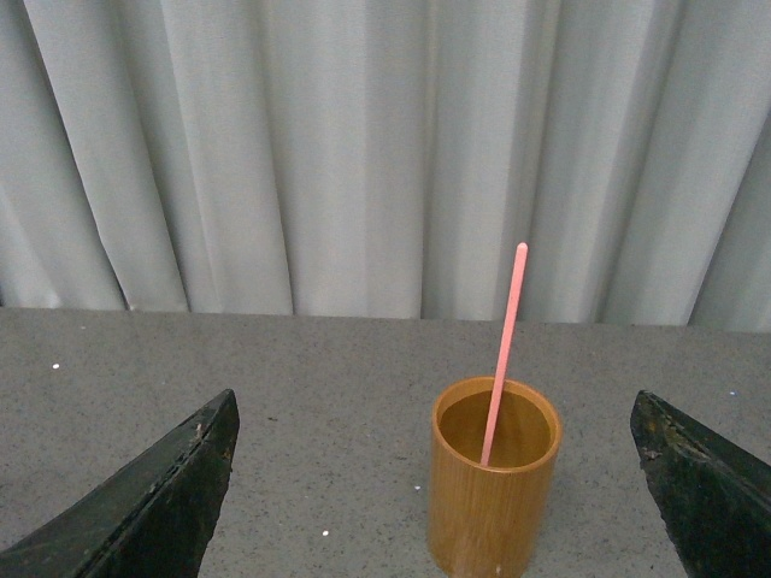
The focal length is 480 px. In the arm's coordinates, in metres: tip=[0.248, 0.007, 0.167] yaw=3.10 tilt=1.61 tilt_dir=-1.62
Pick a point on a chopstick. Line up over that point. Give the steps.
Chopstick: pixel (504, 357)
Spot straight below the gripper: below the image
Error right in the image ≈ 0.065 m
Error up in the image ≈ 0.179 m
Image right, in the arm's axes = (cos(yaw), sin(yaw)) = (cos(3.10), sin(3.10)) = (-0.999, 0.042)
Image up, in the arm's axes = (-sin(yaw), cos(yaw)) = (-0.042, -0.999)
Move = error right · image right + error up · image up = 0.065 · (-0.999, 0.042) + 0.179 · (-0.042, -0.999) = (-0.072, -0.176) m
Target = tip + move = (0.248, 0.007) + (-0.072, -0.176) = (0.176, -0.169) m
Length of the move = √((-0.072)² + (-0.176)²) = 0.190 m
Already lined up (within 0.02 m)? 0.190 ≥ 0.02, so no
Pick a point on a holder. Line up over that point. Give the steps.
Holder: pixel (494, 506)
Spot straight below the gripper: below the image
Error right in the image ≈ 0.051 m
Error up in the image ≈ 0.115 m
Image right, in the arm's axes = (cos(yaw), sin(yaw)) = (cos(3.10), sin(3.10)) = (-0.999, 0.042)
Image up, in the arm's axes = (-sin(yaw), cos(yaw)) = (-0.042, -0.999)
Move = error right · image right + error up · image up = 0.051 · (-0.999, 0.042) + 0.115 · (-0.042, -0.999) = (-0.056, -0.113) m
Target = tip + move = (0.248, 0.007) + (-0.056, -0.113) = (0.192, -0.106) m
Length of the move = √((-0.056)² + (-0.113)²) = 0.126 m
Already lined up (within 0.02 m)? 0.126 ≥ 0.02, so no
